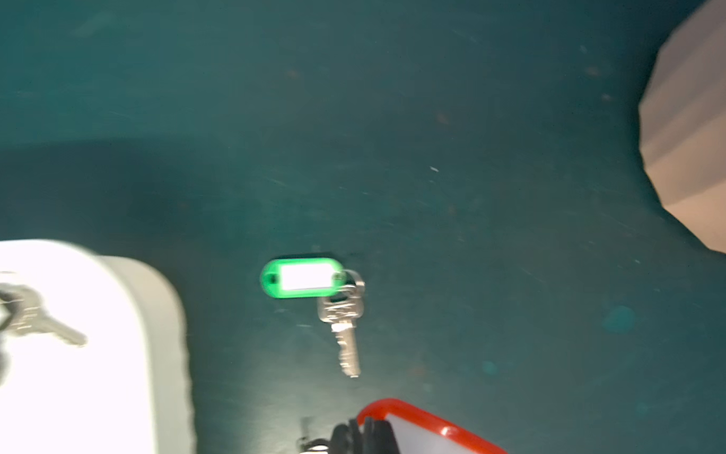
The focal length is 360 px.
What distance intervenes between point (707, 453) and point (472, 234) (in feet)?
0.653

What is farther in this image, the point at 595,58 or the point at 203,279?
the point at 595,58

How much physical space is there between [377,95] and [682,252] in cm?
21.7

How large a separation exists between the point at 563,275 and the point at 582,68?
125 mm

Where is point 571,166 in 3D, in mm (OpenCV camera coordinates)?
(133, -35, 239)

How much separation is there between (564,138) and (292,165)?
0.175 metres

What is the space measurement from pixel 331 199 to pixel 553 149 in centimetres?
14.5

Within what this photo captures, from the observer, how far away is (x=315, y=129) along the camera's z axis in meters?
0.230

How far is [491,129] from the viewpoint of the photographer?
23.8 centimetres

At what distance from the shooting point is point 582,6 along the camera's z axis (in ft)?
0.815

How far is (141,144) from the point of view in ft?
0.728

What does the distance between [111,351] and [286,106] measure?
17.8 centimetres

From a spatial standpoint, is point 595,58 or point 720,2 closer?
point 720,2

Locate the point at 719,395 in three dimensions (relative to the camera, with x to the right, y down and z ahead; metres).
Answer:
(0.228, 0.102, 0.233)

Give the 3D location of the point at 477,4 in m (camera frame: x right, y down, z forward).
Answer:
(0.072, -0.132, 0.244)

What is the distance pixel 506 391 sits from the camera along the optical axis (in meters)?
0.224

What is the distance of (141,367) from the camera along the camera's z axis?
14.7 cm

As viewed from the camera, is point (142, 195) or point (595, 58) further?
point (595, 58)

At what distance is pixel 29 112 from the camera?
21.9 centimetres

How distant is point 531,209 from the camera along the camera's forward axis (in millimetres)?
235

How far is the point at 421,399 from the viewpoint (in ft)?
0.722
